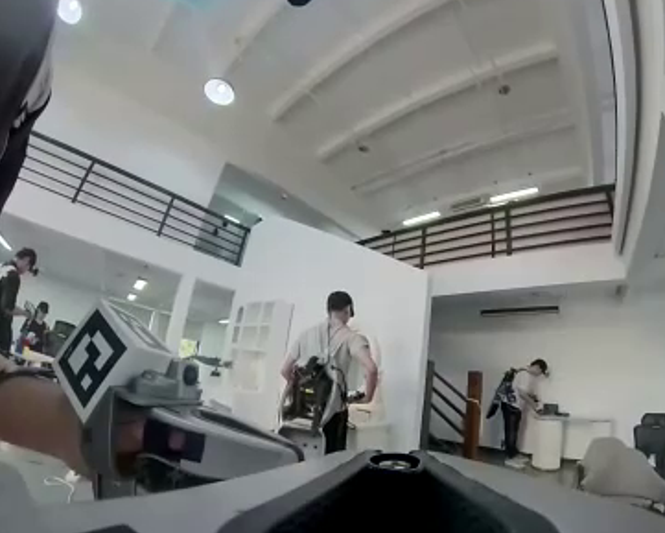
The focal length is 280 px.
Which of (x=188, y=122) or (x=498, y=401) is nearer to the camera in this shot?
(x=498, y=401)

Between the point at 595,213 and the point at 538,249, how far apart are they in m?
0.901

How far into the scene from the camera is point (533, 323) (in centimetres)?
346.2

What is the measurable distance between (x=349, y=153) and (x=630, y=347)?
692.5 cm

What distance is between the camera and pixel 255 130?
6.379 meters

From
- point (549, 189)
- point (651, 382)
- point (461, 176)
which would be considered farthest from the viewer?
point (461, 176)

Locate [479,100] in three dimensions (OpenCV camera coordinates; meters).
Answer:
(2.566, -3.256, 4.573)

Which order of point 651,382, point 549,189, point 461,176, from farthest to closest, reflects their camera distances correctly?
point 461,176 > point 549,189 > point 651,382

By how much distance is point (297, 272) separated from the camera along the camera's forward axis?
12.768ft

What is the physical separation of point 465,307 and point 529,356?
1412mm

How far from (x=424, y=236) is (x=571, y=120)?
3820mm

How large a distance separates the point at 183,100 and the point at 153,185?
6.056 feet

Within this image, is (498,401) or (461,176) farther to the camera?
(461,176)

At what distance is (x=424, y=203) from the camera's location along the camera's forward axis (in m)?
7.631

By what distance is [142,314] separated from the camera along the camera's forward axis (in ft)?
20.217

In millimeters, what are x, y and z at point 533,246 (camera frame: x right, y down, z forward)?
(2575, -368, 3090)

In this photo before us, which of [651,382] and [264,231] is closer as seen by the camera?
[651,382]

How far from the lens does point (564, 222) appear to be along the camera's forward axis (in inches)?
112.59

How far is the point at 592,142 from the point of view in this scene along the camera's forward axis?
3336mm

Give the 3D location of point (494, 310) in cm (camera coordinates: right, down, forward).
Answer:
(251.3, 62.8, 383.8)

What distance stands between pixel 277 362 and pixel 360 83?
5.235m

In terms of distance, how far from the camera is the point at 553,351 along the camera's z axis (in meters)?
3.070

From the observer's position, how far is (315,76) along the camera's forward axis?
529.1cm
